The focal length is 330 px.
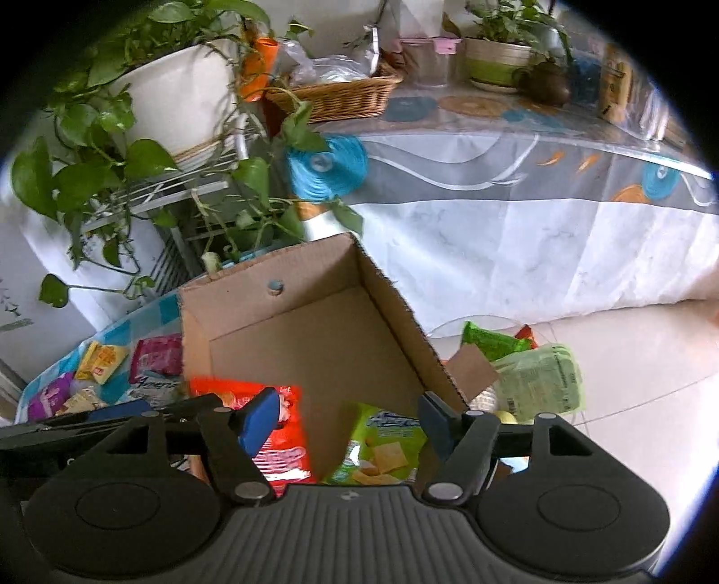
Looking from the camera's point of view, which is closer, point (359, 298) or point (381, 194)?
point (359, 298)

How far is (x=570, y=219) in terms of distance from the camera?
0.443 metres

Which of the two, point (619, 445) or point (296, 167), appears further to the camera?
point (619, 445)

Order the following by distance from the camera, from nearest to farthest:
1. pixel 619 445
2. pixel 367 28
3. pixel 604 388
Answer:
1. pixel 367 28
2. pixel 619 445
3. pixel 604 388

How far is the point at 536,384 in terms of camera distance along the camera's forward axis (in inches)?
16.80

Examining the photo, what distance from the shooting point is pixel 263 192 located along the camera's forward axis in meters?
0.333

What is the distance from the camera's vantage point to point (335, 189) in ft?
1.392

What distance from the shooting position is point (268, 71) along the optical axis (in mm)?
361

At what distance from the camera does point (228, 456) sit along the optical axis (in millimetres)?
66

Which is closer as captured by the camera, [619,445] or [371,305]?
[371,305]

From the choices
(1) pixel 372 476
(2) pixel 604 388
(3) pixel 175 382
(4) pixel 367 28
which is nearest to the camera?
(1) pixel 372 476

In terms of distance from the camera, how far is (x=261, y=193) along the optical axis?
32.8cm

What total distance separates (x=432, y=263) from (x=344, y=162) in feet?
0.723

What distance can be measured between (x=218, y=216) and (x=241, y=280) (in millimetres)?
90

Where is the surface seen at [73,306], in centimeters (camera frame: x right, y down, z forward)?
(-41.2, -0.1, 37.2)

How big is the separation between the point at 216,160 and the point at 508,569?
42.1 centimetres

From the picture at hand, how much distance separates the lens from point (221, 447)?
7.0 centimetres

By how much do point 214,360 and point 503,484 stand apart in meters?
0.328

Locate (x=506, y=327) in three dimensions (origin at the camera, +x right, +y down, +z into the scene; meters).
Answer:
(0.323, 0.042, 0.635)

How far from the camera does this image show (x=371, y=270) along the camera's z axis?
331 mm

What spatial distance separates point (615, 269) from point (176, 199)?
29.97 inches

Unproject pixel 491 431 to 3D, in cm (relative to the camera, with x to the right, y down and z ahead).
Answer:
(3.7, 3.3, 7.8)

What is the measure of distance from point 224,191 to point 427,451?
13.69 inches
